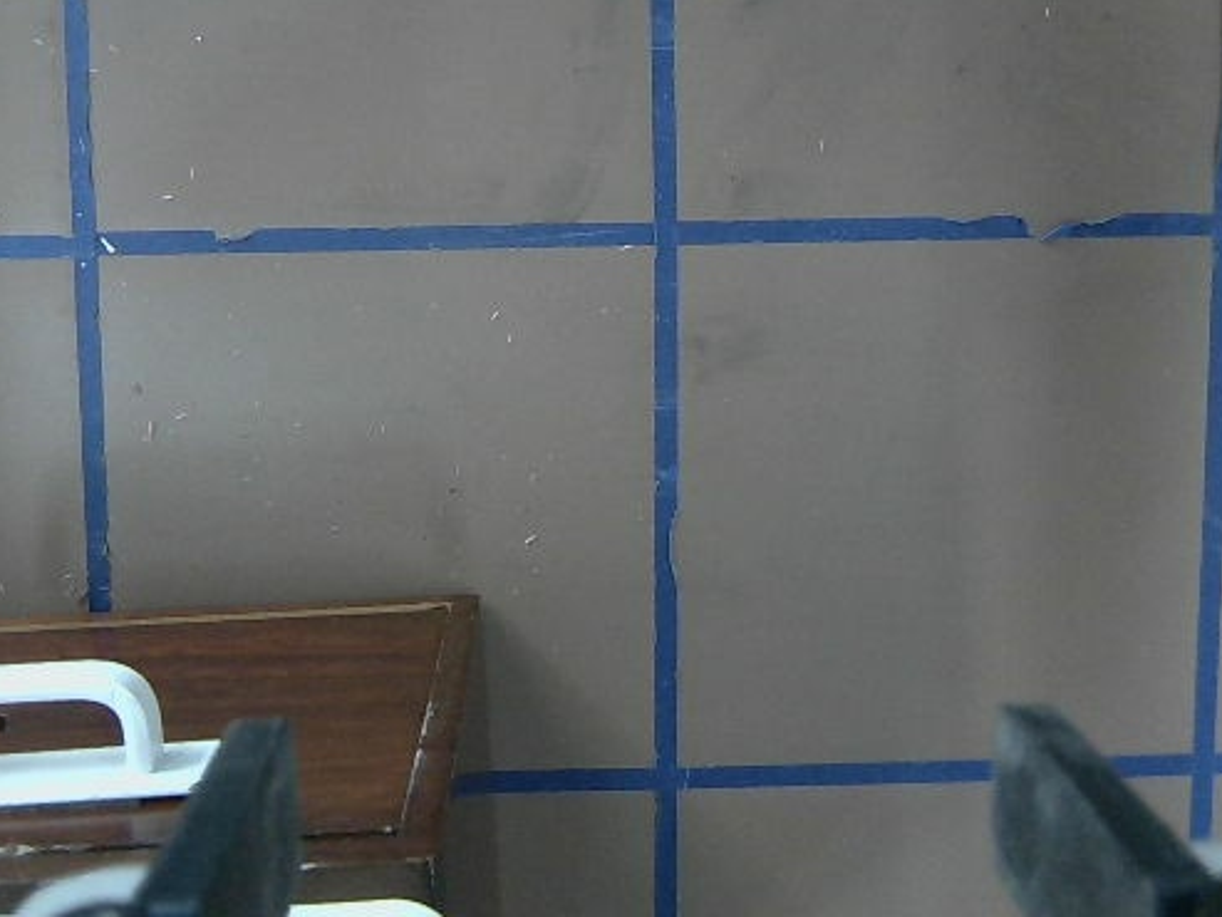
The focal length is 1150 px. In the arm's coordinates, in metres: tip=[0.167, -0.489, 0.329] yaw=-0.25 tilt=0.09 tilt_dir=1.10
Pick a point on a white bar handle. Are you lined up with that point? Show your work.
White bar handle: at (107, 682)
Going straight down, the gripper lands at: (571, 449)
Error right in the picture: about -0.150 m
Error up in the picture: about -0.055 m
Picture right, in the arm's axes = (cos(yaw), sin(yaw)) = (cos(-0.25), sin(-0.25)) = (0.969, -0.247)
Picture up, in the arm's axes = (-sin(yaw), cos(yaw)) = (0.247, 0.969)
Move = error right * picture right + error up * picture up = -0.150 * (0.969, -0.247) + (-0.055) * (0.247, 0.969) = (-0.159, -0.016) m
New position = tip + move = (0.167, -0.489) + (-0.159, -0.016) = (0.008, -0.505) m
Length of the move = sqrt((-0.159)^2 + (-0.016)^2) = 0.160 m
Lined up (within 0.02 m)? 0.160 >= 0.02, so no
